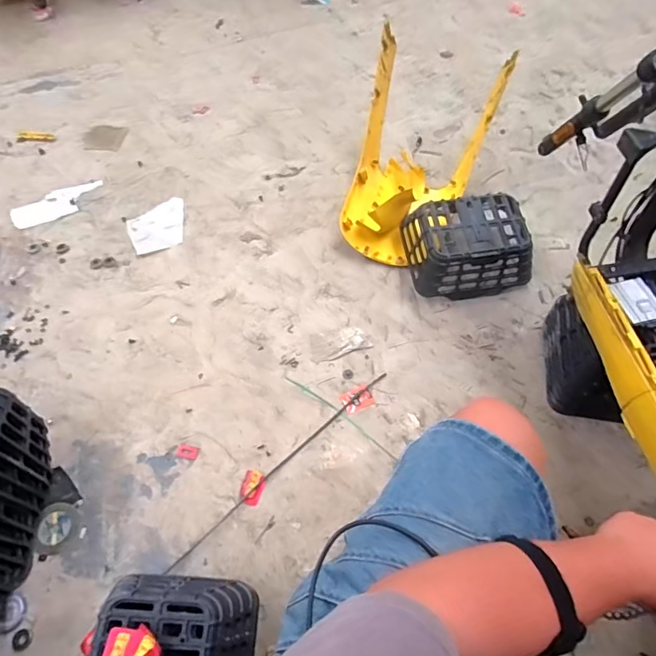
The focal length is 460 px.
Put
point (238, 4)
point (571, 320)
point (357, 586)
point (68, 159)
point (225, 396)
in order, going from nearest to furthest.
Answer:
point (357, 586) → point (571, 320) → point (225, 396) → point (68, 159) → point (238, 4)

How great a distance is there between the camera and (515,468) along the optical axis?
44.3 cm

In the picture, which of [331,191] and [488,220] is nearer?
[488,220]

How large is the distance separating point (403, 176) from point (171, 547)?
118.1 cm

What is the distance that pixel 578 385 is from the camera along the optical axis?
0.93m

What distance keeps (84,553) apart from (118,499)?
0.380ft

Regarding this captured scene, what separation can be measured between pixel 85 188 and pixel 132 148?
0.24 metres

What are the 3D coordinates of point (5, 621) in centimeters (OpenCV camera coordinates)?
(-60.7, 55.4, 83.6)

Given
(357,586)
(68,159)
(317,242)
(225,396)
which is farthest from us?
(68,159)

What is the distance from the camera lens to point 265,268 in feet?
4.29

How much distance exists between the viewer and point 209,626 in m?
0.69

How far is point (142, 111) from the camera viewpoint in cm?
176.1

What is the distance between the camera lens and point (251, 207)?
1454 millimetres

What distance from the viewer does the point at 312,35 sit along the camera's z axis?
2.02 metres

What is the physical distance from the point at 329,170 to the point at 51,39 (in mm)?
1534

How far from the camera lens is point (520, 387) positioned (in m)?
1.07

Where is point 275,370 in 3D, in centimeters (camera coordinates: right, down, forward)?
(-12.8, 10.8, 111.9)

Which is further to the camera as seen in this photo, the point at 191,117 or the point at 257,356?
the point at 191,117

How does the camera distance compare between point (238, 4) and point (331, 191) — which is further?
point (238, 4)

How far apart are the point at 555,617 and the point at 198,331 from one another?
40.44 inches

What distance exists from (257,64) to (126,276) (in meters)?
1.14

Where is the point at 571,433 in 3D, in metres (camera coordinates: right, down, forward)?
(0.541, 0.238, 1.001)

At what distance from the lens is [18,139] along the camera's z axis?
1.73 metres
